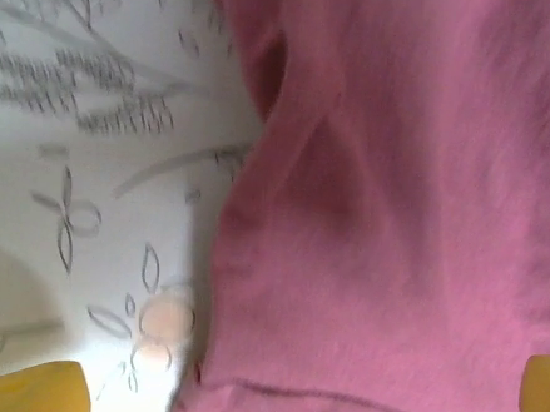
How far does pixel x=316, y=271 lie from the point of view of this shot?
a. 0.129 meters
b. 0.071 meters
a
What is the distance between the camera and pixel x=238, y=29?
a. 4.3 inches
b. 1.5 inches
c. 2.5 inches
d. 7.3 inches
a
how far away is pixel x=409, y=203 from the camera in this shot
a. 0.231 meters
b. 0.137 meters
b
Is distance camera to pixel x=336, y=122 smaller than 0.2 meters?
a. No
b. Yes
b
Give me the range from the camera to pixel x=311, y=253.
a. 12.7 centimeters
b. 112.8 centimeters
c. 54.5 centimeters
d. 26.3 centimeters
a
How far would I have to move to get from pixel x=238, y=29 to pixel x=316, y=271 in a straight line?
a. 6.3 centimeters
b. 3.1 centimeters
a
